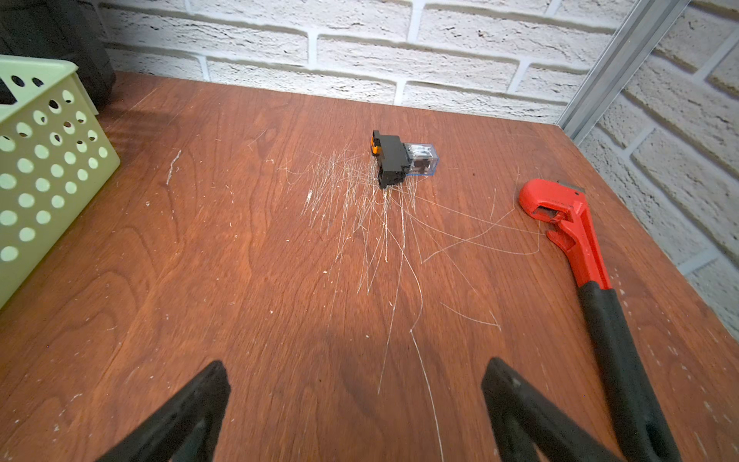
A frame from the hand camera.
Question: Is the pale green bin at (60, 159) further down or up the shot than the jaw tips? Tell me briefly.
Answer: In the shot, the pale green bin at (60, 159) appears further up.

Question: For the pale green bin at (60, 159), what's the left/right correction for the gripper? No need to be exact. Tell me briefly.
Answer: About 220 mm to the left, I think.

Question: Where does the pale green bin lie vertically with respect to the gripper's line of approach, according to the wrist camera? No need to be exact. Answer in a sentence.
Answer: It's 41 mm up.

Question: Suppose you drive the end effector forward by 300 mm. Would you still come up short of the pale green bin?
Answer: no

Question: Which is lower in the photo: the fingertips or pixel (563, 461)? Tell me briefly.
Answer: Pixel (563, 461) is lower in the photo.

